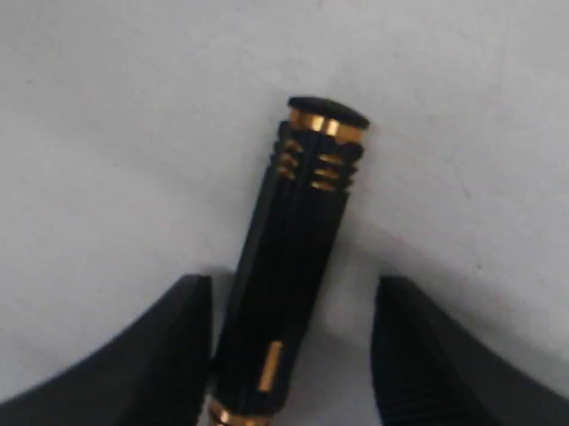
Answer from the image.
What's the distance to pixel 93,28 from the camera position? [inches] Round it. Just the number.
=> 5
Please tell me the depth of pixel 64,209 as seen from the camera. [inches] Round it. Just the number.
=> 5
Depth to pixel 18,203, please. [inches] Round it. Just the number.
=> 5
Let me check the distance from pixel 18,203 to pixel 93,28. [inches] Round it. Just the number.
=> 2
Pixel 205,107 from pixel 237,344, distance? [inches] Round it. Just the number.
=> 2
How far does the camera sit from pixel 335,306? [inches] Round it. Just the number.
=> 5
Depth reading at pixel 413,135? [inches] Round it. Just the number.
=> 4
Estimate depth: pixel 237,344. [inches] Round it. Just the number.
=> 4
